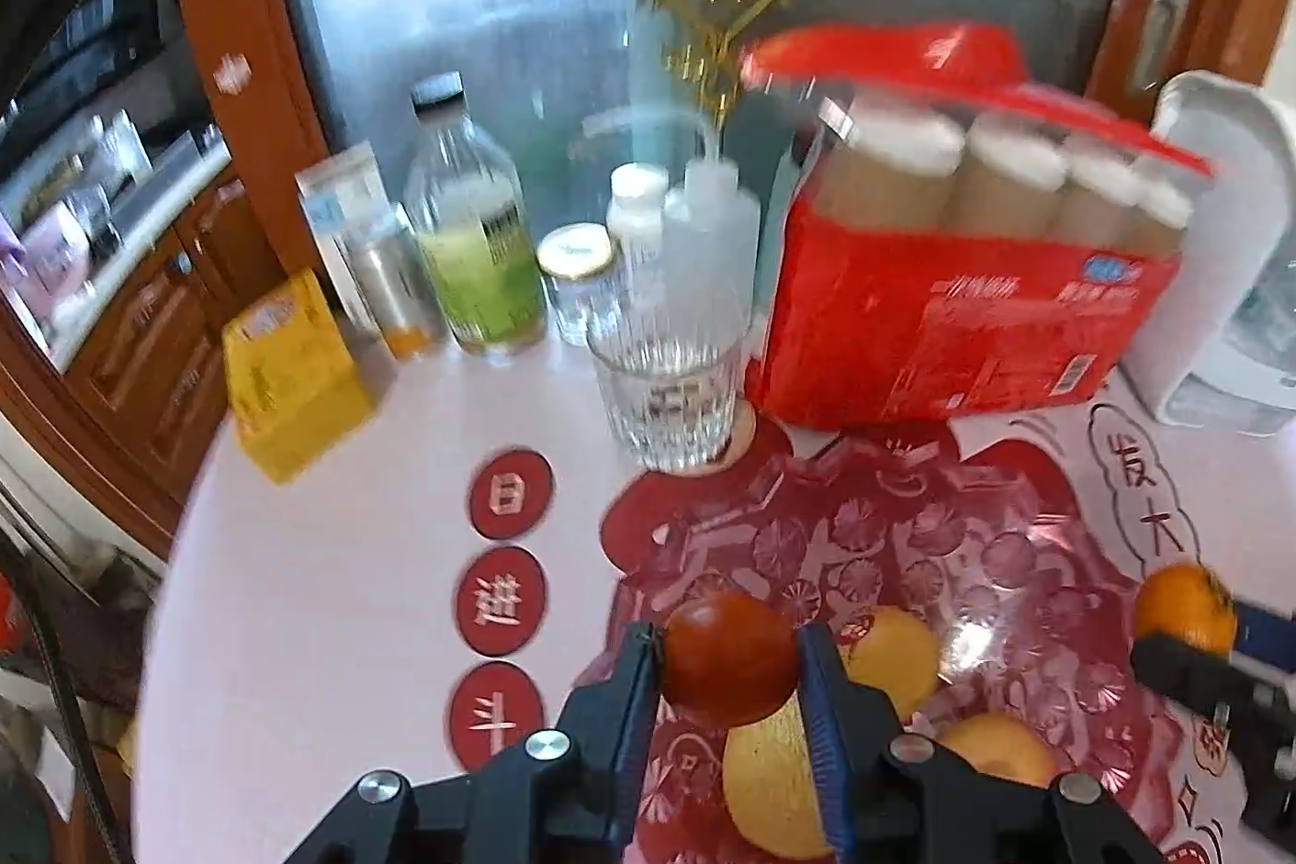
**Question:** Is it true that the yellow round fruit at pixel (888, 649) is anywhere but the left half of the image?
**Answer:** yes

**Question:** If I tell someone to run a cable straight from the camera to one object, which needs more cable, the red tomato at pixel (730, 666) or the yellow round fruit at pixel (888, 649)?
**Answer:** the yellow round fruit

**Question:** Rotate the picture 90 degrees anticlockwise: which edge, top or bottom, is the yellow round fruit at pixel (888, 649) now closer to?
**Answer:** top

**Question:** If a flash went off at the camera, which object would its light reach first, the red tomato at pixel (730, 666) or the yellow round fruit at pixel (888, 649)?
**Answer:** the red tomato

